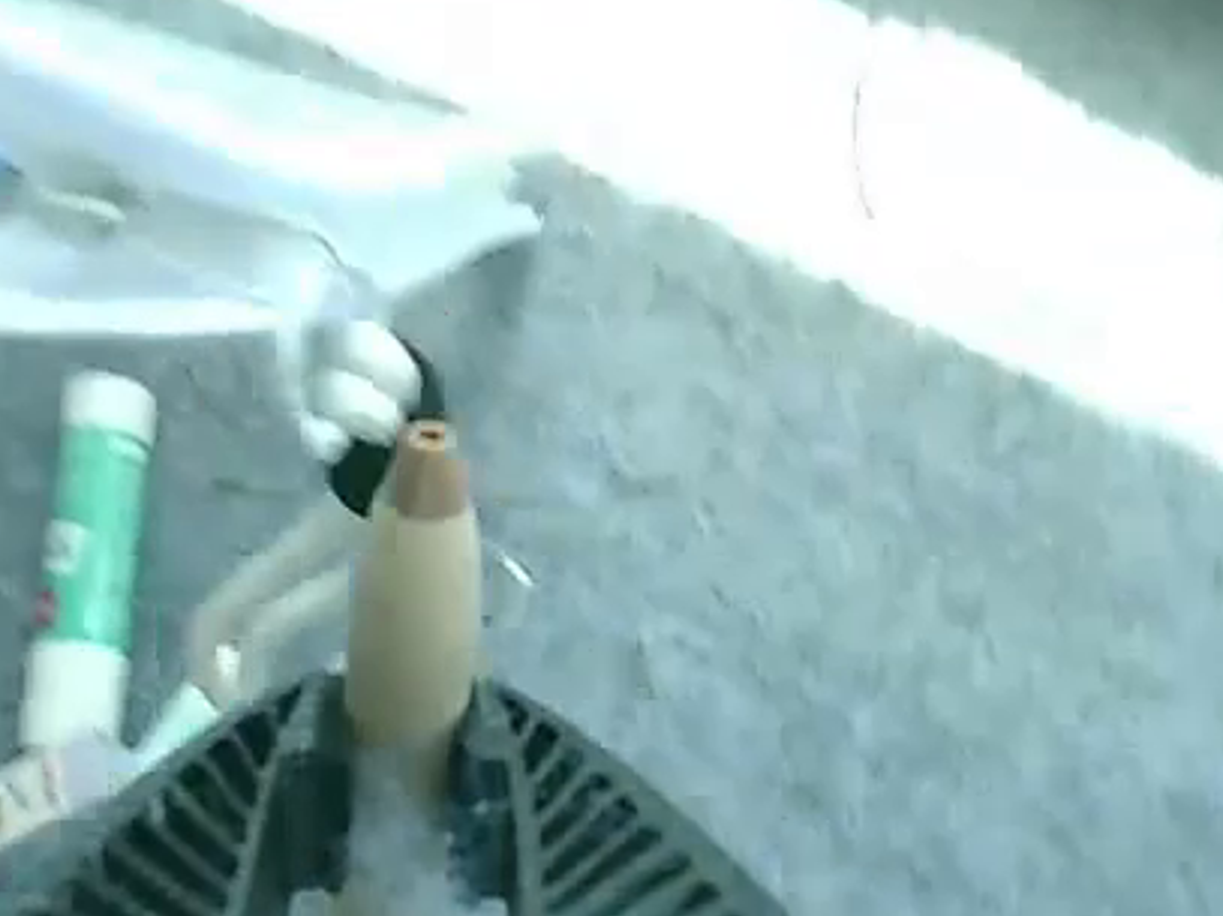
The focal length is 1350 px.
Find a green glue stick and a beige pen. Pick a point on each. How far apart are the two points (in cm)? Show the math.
Green glue stick: at (79, 647), depth ~ 28.2 cm
Beige pen: at (416, 587), depth ~ 11.5 cm
Difference in the image plane ~ 8.3 cm
Depth difference = 28.2 - 11.5 = 16.7 cm
Straight-line distance = sqrt(difference in the image plane**2 + depth difference**2) = sqrt(8.3**2 + 16.7**2) = 18.6 cm
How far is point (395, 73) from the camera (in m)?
0.352
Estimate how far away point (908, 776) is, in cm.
28.5
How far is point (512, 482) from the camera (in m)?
0.311
